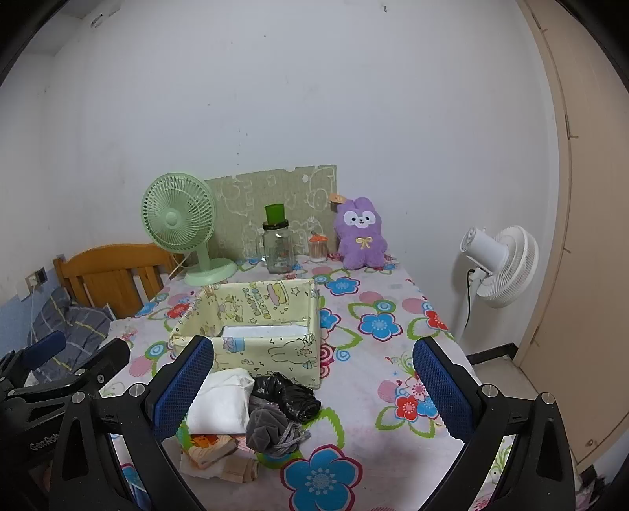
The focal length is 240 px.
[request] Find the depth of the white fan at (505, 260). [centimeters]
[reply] about 58.5 cm
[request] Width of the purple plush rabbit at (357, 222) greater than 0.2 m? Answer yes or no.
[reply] no
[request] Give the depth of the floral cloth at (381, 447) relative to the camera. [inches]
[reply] about 8.3 in
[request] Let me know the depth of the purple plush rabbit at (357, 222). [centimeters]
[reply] about 66.1 cm
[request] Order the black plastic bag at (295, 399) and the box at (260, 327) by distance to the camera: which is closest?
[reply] the black plastic bag
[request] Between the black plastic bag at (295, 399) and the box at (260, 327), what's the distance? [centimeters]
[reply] about 19.7 cm
